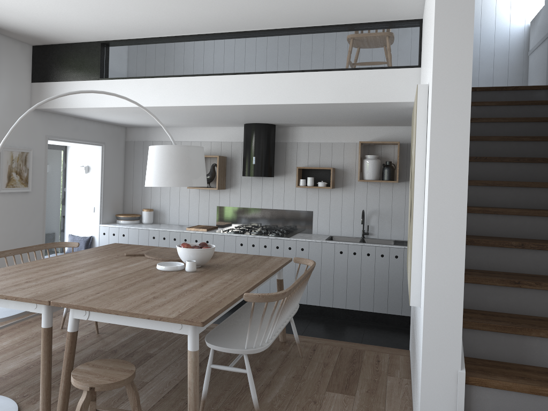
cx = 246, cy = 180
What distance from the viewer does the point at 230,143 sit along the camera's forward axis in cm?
651

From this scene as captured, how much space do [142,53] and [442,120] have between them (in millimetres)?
3448

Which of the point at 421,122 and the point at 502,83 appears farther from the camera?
the point at 502,83

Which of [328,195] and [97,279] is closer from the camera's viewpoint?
[97,279]

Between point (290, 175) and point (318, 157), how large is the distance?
44 centimetres

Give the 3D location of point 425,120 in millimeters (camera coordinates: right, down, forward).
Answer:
(976, -328, 2581)

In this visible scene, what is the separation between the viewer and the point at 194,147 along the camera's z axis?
332 cm

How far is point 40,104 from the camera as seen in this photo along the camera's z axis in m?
2.95

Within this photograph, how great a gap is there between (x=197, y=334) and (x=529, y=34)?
5.16 metres

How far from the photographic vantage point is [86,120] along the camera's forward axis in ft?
20.2

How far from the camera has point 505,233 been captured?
10.5 ft

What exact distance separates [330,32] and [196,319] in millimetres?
2948

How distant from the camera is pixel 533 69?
17.0 feet

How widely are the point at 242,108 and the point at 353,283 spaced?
2.40 meters

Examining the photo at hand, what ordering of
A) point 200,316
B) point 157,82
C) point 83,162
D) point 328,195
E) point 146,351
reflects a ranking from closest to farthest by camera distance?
point 200,316
point 146,351
point 157,82
point 328,195
point 83,162

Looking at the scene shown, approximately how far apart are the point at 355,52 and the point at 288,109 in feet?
2.76

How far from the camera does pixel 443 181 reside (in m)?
2.27

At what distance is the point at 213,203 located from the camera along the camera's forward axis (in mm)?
6589

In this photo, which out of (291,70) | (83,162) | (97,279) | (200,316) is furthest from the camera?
(83,162)

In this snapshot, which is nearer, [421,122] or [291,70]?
[421,122]

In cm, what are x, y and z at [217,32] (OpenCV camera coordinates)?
(-28, -141, 453)

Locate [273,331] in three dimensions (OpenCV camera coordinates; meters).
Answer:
(0.17, 0.95, 2.97)

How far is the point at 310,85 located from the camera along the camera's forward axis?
4257 millimetres
